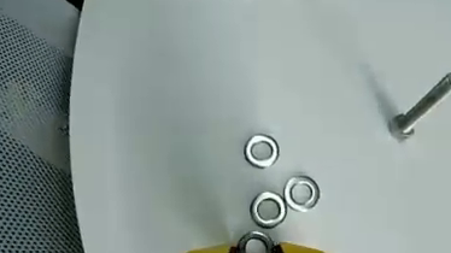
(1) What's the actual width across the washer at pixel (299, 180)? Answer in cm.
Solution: 2.0 centimeters.
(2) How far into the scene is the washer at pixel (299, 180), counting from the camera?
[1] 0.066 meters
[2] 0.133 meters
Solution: [2] 0.133 meters
